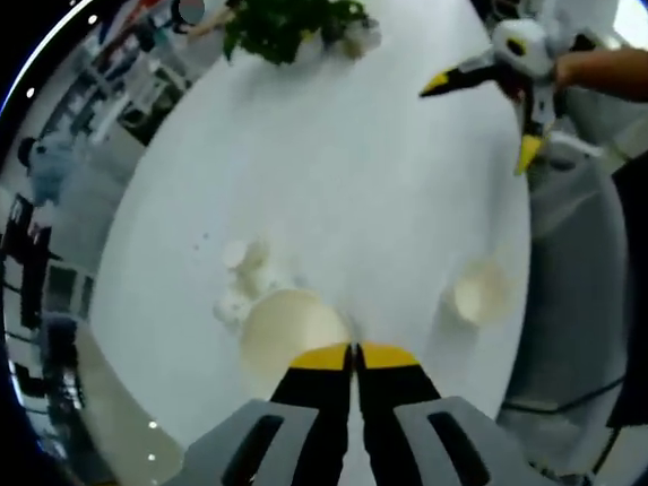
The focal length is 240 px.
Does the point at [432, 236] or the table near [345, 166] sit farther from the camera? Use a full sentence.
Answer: Of the point at [432, 236] and the table near [345, 166], the camera is farther from the table near [345, 166].
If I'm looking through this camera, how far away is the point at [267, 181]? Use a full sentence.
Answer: The distance between the lens and the point at [267, 181] is 45.6 centimetres.
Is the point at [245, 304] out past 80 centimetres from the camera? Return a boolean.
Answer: false
